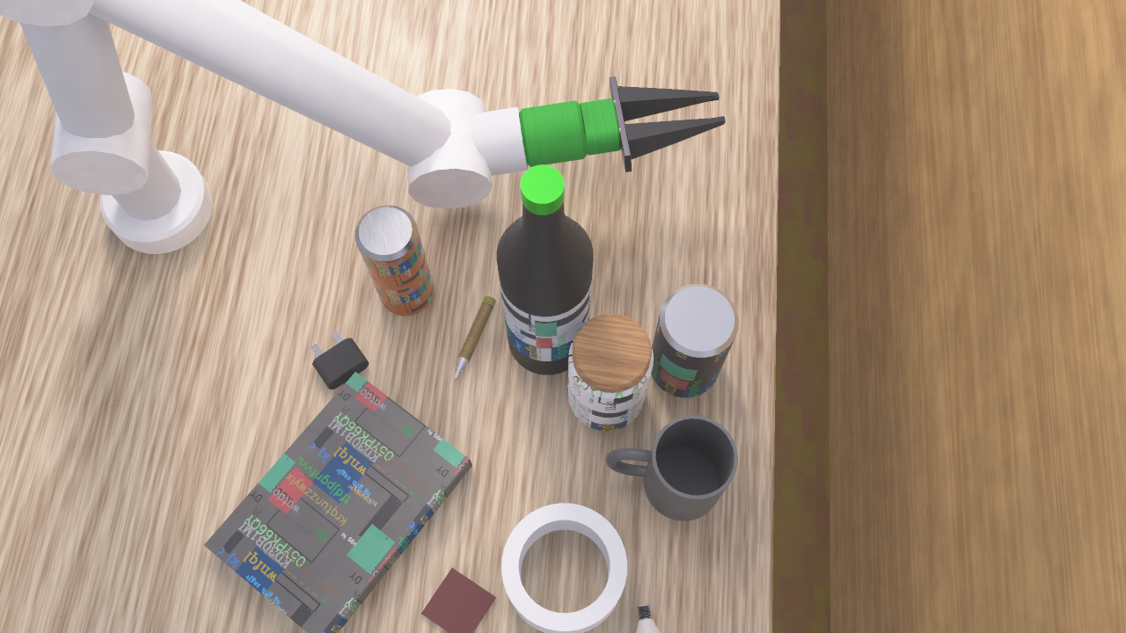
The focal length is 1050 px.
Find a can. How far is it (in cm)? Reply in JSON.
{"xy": [395, 259], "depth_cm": 88.0}
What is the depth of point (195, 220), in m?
1.009
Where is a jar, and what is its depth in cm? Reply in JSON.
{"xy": [609, 371], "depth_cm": 84.7}
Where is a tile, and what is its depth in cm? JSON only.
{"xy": [458, 604], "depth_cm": 90.0}
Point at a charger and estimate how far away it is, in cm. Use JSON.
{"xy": [339, 361], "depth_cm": 96.2}
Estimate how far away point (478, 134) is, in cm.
93.4
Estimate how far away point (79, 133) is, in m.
0.855
